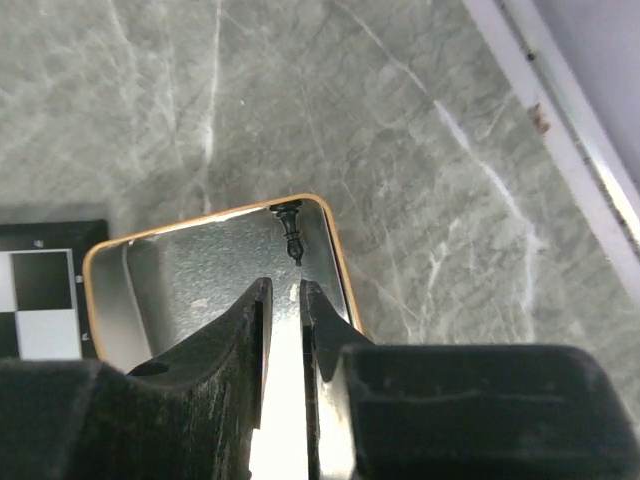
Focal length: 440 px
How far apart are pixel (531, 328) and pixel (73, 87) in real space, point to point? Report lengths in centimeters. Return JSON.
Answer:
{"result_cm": 29.0}
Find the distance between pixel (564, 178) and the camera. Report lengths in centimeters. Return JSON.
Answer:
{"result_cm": 24.6}
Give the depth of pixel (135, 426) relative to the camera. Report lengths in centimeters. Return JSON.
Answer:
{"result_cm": 4.2}
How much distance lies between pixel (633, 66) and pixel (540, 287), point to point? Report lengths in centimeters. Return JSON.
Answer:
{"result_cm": 12.8}
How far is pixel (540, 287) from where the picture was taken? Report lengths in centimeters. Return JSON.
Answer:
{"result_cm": 25.0}
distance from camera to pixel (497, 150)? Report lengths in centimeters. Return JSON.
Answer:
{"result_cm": 24.2}
